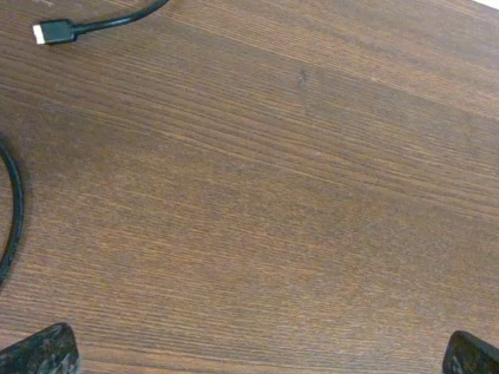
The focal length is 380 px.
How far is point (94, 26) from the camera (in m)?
0.28
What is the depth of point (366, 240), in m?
0.28
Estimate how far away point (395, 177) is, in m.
0.31
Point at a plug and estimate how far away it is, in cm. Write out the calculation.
Location: (53, 31)
Edges: (35, 34), (73, 29)
Apparent span = √((73 - 35)² + (34 - 29)²) = 38 px
Actual span ≈ 2.7 cm
Depth = focal length × actual span / apparent span = 380 × 2.7 / 38 = 27.0 cm
